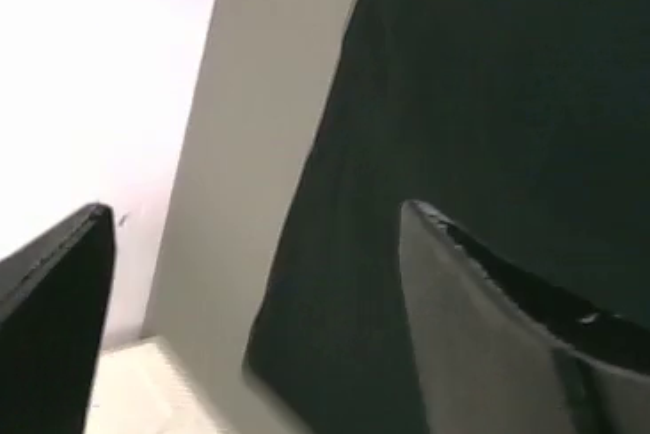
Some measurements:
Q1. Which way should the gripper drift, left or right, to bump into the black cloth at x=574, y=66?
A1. Right

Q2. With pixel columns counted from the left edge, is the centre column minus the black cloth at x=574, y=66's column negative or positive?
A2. Negative

